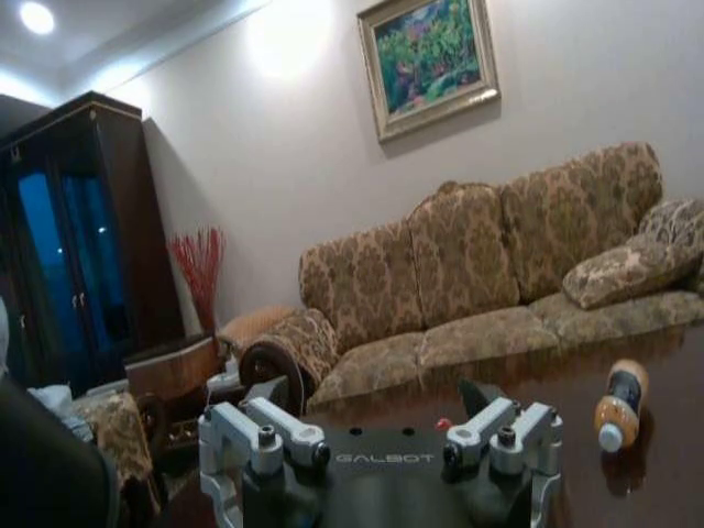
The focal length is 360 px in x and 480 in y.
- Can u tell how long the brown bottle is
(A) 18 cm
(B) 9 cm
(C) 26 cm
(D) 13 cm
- (A) 18 cm
